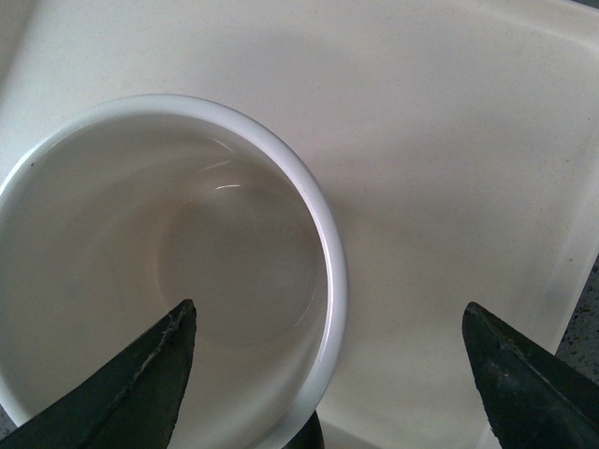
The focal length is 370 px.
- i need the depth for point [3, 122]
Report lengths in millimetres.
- 185 mm.
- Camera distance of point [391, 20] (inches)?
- 6.8 in.
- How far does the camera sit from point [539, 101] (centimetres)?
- 16.4 cm.
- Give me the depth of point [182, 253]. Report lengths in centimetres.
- 17.1 cm.
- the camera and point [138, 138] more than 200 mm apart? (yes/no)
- No.
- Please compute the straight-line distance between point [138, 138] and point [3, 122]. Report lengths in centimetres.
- 13.4 cm.
